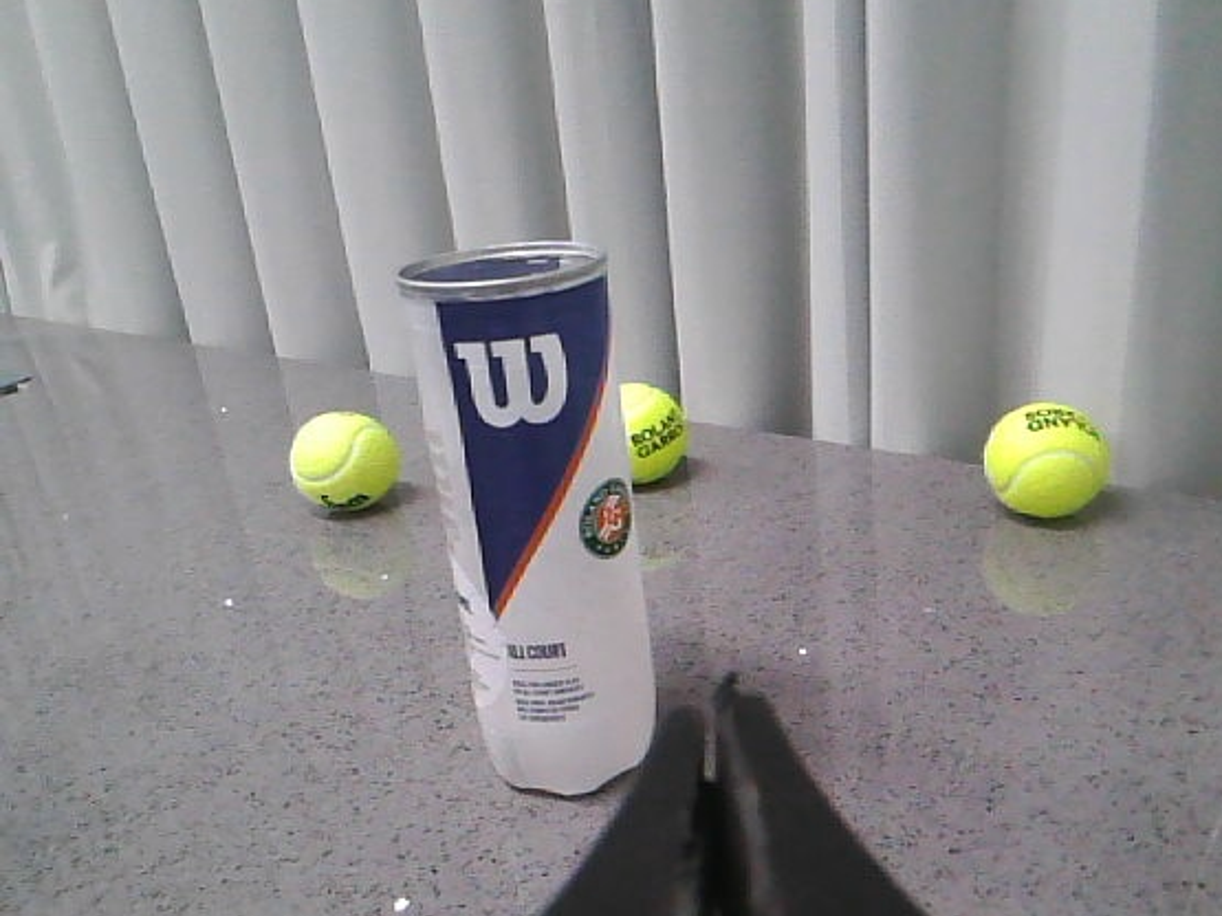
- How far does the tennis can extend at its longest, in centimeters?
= 21.0
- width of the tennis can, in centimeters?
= 6.6
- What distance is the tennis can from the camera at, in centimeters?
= 34.5
